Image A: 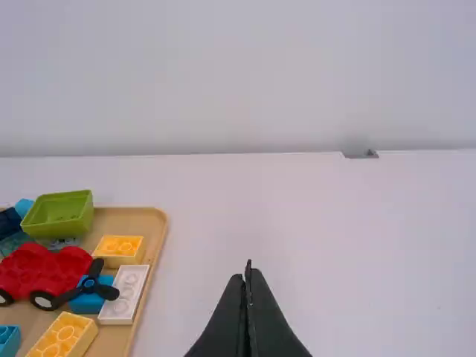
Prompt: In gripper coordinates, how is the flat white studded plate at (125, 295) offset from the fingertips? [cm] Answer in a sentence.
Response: I can touch the flat white studded plate at (125, 295) with my fingertips by moving 12 cm left, 16 cm down and 14 cm forward.

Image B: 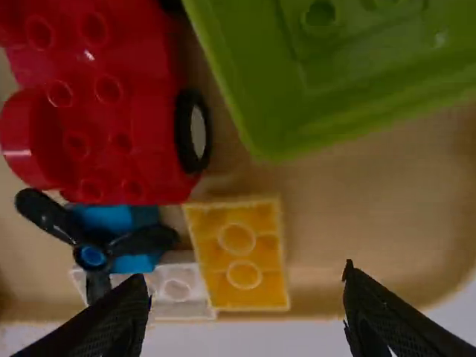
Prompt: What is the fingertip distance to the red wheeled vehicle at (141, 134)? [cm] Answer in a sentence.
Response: Measured at the fingertips, my distance to the red wheeled vehicle at (141, 134) is 6 cm.

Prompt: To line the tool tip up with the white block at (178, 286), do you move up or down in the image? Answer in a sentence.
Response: Pointing the TCP at the white block at (178, 286) means moving it in the image down.

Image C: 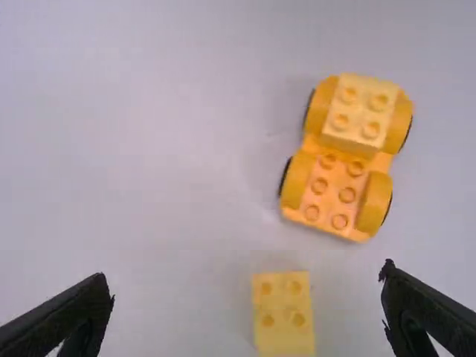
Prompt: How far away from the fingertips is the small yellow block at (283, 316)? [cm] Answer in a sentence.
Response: Distance from the claw tips to the small yellow block at (283, 316) is estimated at 7 cm.

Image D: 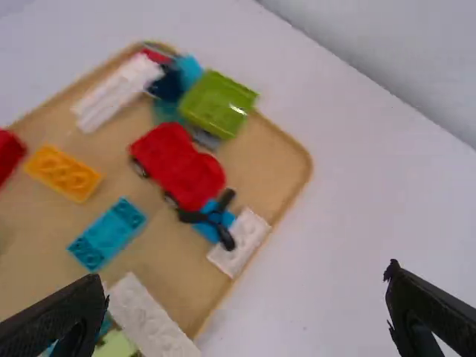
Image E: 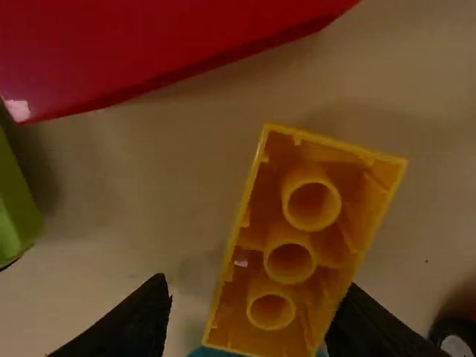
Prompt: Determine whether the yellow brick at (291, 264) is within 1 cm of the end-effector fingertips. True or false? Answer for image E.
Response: False

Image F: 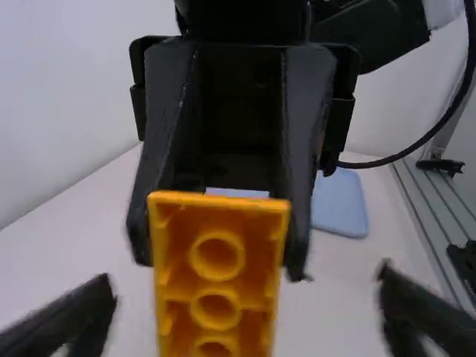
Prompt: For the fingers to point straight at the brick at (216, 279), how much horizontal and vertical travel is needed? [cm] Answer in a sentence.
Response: The sideways and vertical offset from the gripper's axis to the brick at (216, 279) is 1 cm left and 2 cm up.

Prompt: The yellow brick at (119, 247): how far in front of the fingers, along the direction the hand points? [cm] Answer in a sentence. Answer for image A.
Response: Depth-wise, along the approach, the yellow brick at (119, 247) lies in front of the fingers by 19 cm.

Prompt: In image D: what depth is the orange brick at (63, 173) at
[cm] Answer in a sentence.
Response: The z-distance from the camera to the orange brick at (63, 173) is 26 cm.

